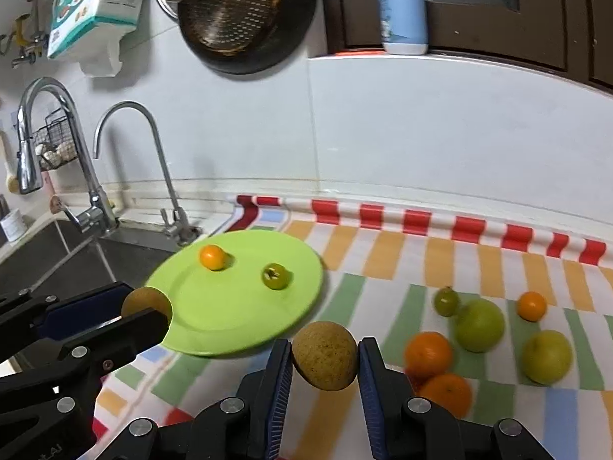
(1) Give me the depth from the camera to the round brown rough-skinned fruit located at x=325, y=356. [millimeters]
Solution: roughly 108 mm
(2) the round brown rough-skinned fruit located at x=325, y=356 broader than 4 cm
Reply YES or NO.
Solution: NO
